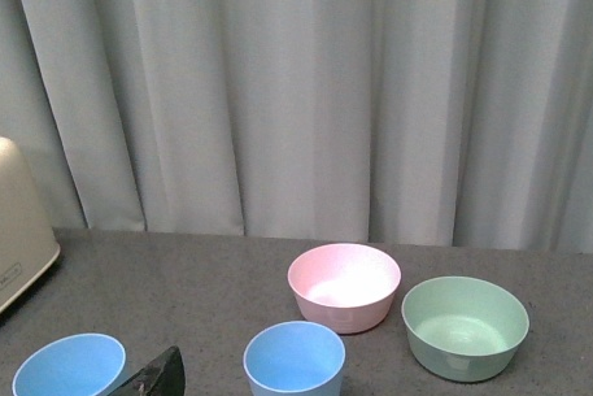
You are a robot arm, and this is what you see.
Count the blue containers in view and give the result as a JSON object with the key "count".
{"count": 2}
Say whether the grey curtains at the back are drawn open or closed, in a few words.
Drawn closed
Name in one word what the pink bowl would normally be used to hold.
Food
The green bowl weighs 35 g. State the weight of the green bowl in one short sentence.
The green bowl weighs 35 g.
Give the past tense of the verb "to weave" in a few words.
Wove
Estimate the gripper-frame move that brings the fingertips to the cup at 68,381. No need to be exact. Say it as you would aloud.
two hundred twenty-two millimetres left, two hundred twenty-one millimetres down and two hundred sixteen millimetres forward
